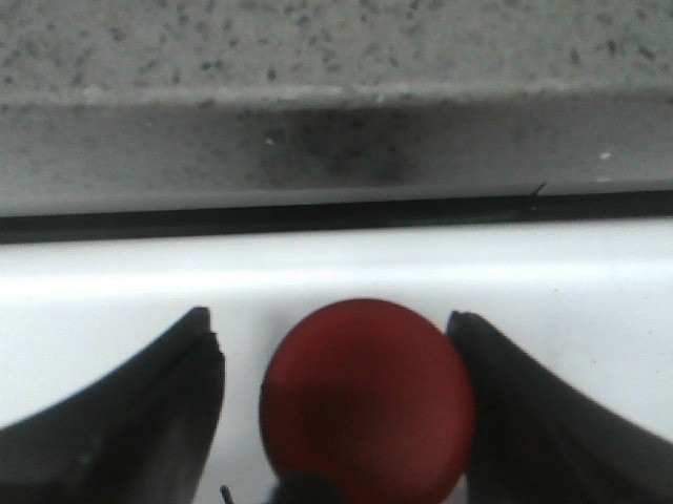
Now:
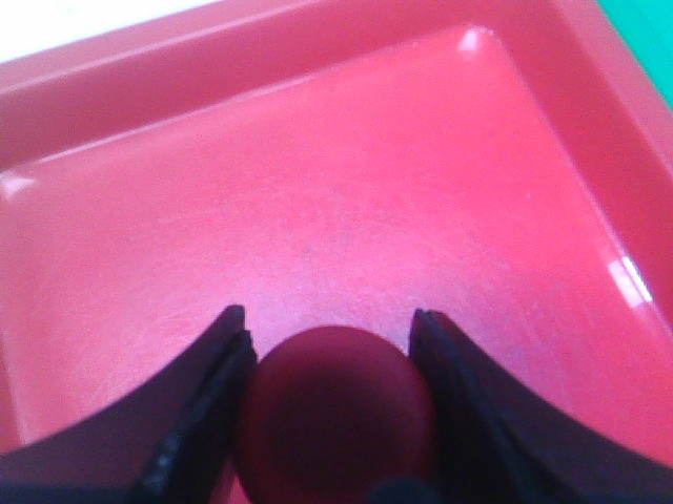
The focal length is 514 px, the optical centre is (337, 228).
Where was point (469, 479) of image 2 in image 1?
on the gripper
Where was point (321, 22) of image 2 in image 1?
out of view
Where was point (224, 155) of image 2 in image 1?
out of view
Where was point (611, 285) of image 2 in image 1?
out of view
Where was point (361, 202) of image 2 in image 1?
out of view
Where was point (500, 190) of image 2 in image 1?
out of view
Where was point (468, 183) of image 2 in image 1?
out of view
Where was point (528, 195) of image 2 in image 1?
out of view
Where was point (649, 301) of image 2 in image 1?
out of view
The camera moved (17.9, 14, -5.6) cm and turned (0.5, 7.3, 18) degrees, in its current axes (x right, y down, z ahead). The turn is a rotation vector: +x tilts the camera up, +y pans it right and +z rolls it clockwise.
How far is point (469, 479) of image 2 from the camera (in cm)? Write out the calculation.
Match in image 1: it moves with the camera, so can't triangulate
Estimated depth: about 7.4 cm
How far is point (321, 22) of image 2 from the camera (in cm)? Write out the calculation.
Match in image 1: out of view, so can't triangulate
Estimated depth: about 19.7 cm
